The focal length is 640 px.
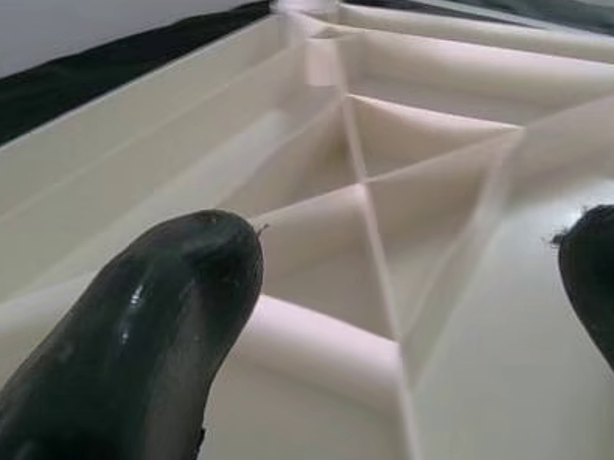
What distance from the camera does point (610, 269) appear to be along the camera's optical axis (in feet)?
0.276

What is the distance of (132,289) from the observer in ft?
0.231

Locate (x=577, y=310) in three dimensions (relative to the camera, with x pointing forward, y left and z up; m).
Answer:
(0.098, -0.043, -0.013)

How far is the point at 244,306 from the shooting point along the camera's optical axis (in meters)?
0.097

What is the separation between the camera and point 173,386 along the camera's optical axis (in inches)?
2.86

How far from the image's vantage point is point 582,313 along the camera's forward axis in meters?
0.095

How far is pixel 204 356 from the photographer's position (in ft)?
0.274

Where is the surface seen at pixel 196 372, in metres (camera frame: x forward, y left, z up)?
(0.081, 0.013, -0.018)

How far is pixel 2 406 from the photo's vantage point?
0.207 feet

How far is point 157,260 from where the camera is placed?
76 millimetres

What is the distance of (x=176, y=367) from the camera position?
73mm

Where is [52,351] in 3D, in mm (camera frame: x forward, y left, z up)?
(65, 25, -12)
